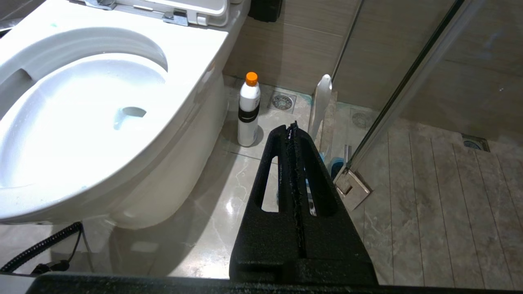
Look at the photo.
The cleaner has a width of 6.3 cm.
Seen from the camera, the toilet brush lies at a depth of 49.4 cm.
Seen from the camera, of the cleaner and the toilet bowl the further one is the cleaner.
